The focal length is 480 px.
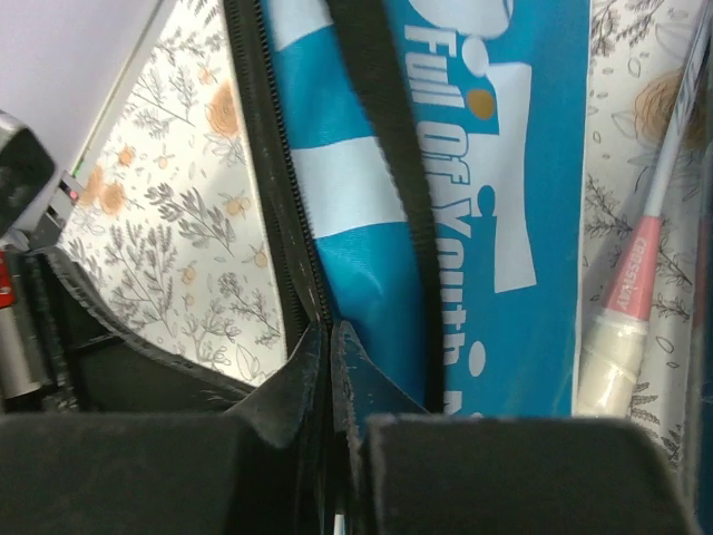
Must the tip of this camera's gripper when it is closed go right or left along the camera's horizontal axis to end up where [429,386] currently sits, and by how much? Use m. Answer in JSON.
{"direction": "right", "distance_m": 0.032}

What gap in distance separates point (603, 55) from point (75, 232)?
42.6 cm

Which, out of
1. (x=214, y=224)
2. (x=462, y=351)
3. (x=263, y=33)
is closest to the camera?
(x=263, y=33)

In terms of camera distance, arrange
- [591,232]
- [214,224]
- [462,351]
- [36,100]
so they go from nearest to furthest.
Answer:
[462,351]
[591,232]
[214,224]
[36,100]

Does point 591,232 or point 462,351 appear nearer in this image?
point 462,351

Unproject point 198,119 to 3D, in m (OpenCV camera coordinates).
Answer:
(-0.123, -0.115, 0.371)

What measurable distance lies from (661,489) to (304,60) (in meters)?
0.138

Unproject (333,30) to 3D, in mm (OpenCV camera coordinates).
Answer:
(-7, -69, 141)

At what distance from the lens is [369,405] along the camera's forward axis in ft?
0.273

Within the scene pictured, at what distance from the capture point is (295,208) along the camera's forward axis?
0.144 metres

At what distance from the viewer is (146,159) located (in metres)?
0.393

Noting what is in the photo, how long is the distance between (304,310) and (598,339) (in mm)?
138

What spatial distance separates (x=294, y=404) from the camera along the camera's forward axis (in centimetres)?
8.3

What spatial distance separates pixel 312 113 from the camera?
14.3 cm

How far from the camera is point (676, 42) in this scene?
0.235 meters

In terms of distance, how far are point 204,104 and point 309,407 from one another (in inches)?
13.56

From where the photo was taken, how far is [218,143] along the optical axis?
0.358m

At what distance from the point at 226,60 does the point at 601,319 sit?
314 mm

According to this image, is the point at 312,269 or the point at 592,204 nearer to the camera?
the point at 312,269

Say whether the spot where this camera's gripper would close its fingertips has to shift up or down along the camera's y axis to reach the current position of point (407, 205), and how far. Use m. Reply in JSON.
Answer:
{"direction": "up", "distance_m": 0.038}

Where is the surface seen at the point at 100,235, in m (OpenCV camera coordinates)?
(-0.222, -0.028, 0.406)

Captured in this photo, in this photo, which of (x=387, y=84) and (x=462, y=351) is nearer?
(x=387, y=84)

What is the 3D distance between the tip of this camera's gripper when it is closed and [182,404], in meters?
0.073

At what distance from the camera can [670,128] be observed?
227 millimetres

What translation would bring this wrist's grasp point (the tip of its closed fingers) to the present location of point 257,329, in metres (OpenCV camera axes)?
(-0.058, 0.021, 0.171)

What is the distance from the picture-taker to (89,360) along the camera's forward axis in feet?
0.560

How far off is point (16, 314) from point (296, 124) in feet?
0.365
